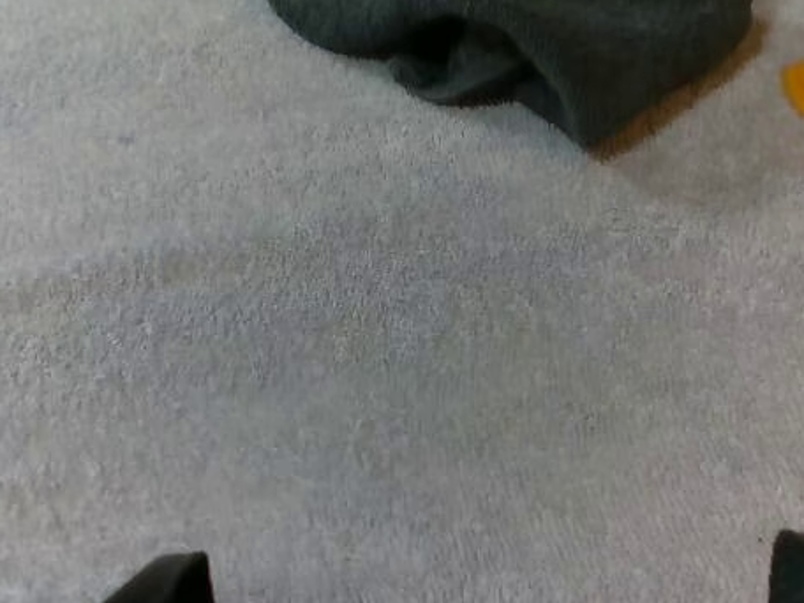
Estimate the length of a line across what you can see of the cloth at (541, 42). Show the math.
Physical size ≈ 17.6 cm
Edge pixels: (316, 42), (736, 42)
Size in pixels = 736 − 316 = 420 px
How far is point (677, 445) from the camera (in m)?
0.32
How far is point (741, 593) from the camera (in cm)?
28.6
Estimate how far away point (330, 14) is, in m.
0.45
